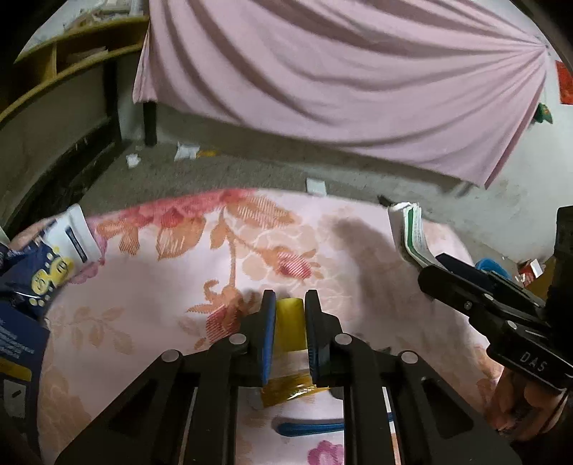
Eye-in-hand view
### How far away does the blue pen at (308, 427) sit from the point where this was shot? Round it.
Roughly 8 cm

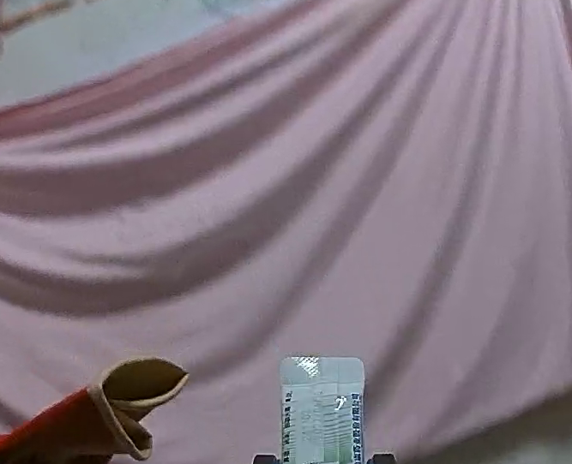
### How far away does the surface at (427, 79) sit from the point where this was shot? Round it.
Roughly 101 cm

